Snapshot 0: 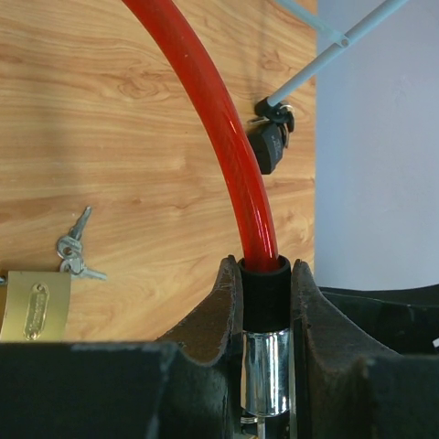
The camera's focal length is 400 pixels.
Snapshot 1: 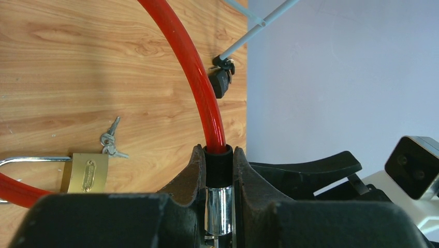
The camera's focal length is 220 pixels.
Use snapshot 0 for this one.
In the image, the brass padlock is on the left.
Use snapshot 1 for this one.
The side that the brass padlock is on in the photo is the left.
